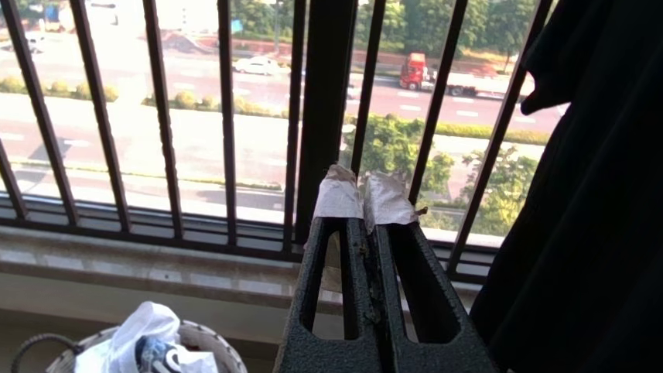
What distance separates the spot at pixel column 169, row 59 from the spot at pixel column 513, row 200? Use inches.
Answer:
29.0 in
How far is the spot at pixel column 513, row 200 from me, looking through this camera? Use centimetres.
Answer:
106.9 cm
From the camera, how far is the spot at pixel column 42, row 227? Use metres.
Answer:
1.158 m
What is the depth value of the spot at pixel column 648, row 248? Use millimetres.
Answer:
424 mm
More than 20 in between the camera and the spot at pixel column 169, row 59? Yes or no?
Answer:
Yes
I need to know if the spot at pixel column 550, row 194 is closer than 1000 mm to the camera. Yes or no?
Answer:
Yes
